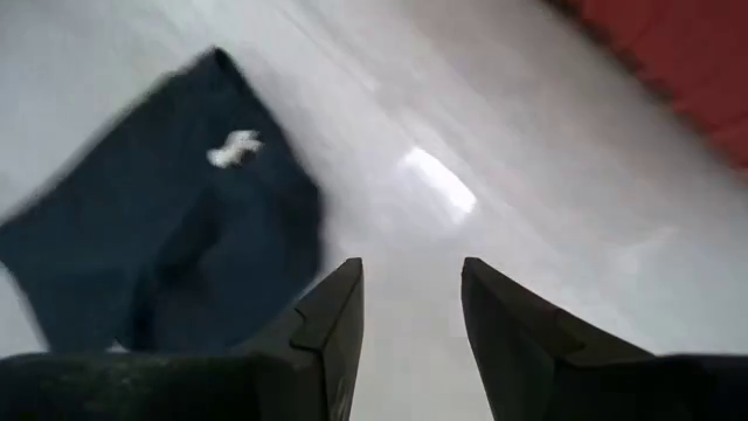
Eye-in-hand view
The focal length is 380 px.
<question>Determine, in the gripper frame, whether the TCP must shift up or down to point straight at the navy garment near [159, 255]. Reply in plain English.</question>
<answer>In the end effector's frame, the vertical direction toward the navy garment near [159, 255] is down.</answer>
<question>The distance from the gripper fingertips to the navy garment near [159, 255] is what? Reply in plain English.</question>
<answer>The distance separating the navy garment near [159, 255] from the fingertips is 30.2 cm.</answer>
